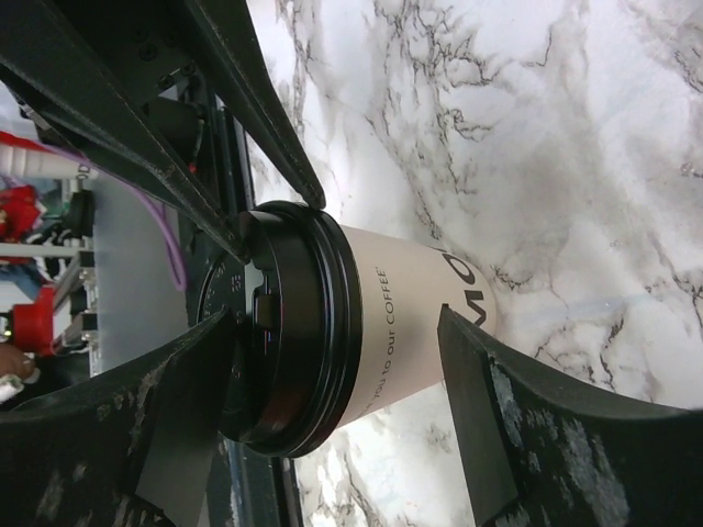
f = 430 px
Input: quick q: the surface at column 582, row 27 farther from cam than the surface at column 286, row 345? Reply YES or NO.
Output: YES
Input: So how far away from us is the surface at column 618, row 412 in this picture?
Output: 6.4 centimeters
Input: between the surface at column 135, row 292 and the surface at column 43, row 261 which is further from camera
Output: the surface at column 43, row 261
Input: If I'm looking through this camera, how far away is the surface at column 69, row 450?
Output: 6.2 centimeters
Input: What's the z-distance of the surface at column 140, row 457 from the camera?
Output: 8.2 centimeters
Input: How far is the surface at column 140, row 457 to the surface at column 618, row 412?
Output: 8.4 centimeters
